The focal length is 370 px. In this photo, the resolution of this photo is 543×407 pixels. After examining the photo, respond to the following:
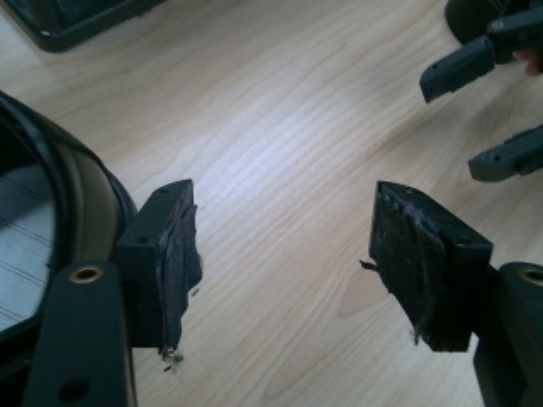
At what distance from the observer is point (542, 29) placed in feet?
0.675

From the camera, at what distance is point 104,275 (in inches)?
2.69

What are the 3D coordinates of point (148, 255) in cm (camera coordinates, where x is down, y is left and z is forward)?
(1.0, 2.4, 7.0)

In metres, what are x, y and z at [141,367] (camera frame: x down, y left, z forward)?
(0.078, 0.062, 0.171)

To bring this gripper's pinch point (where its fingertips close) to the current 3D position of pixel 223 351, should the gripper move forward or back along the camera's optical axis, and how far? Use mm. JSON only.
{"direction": "forward", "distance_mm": 71}

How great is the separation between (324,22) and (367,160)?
4.56 inches

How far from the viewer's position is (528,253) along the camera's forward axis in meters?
0.254

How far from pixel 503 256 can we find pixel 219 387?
0.645 ft

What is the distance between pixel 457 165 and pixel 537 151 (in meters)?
0.081

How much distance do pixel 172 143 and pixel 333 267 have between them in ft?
0.388

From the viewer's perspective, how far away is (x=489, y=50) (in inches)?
8.09

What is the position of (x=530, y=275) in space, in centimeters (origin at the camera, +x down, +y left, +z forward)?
(1.3, -4.7, 7.0)

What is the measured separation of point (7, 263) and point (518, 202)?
1.039 ft

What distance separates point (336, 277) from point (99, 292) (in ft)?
0.544

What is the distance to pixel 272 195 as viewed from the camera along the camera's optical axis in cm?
22.0

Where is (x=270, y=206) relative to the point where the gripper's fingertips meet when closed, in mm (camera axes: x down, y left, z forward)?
(-1, 3, 105)

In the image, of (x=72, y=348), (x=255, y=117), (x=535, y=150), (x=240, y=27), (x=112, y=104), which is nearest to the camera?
(x=72, y=348)

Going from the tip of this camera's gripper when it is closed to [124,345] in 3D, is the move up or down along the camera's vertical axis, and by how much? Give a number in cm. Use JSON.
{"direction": "down", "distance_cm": 1.9}

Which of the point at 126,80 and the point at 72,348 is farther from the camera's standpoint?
the point at 126,80

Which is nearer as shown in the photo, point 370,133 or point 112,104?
point 112,104

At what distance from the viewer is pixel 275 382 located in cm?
18.5

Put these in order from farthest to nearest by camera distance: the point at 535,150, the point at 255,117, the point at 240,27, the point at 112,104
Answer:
the point at 240,27 → the point at 255,117 → the point at 112,104 → the point at 535,150

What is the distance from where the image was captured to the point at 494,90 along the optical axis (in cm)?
30.2

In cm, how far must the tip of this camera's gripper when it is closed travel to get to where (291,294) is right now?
10.2

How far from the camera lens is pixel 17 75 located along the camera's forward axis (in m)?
0.204

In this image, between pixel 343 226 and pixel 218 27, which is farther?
pixel 218 27

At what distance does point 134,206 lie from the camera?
0.193 meters
